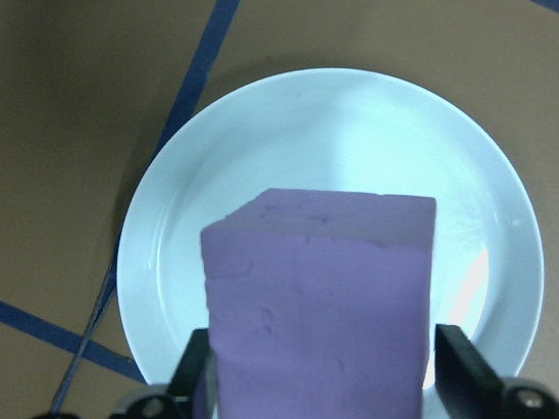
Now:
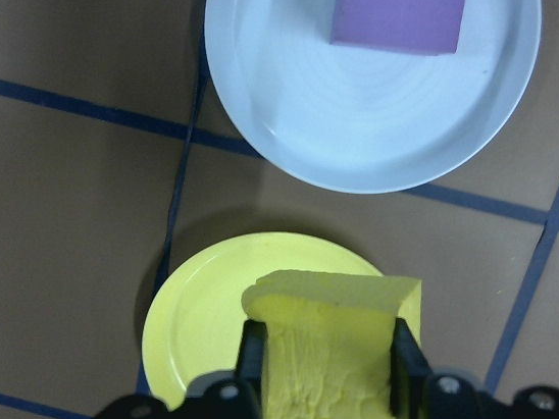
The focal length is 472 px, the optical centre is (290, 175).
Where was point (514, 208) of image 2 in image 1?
out of view
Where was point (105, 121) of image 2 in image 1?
out of view
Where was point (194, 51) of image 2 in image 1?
[107, 249]
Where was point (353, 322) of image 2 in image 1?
out of view
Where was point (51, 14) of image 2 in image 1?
out of view
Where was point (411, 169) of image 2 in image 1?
out of view
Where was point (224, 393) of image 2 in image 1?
on the gripper
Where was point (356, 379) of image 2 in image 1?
out of view
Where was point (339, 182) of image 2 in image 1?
out of view
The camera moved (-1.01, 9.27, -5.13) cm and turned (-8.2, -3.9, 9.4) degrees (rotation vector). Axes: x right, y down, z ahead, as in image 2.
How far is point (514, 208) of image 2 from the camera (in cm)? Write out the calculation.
In image 1: out of view, so can't triangulate
Depth by eye ≈ 30.6 cm
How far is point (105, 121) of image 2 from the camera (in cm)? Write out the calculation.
In image 1: out of view, so can't triangulate
Depth by eye ≈ 30.6 cm
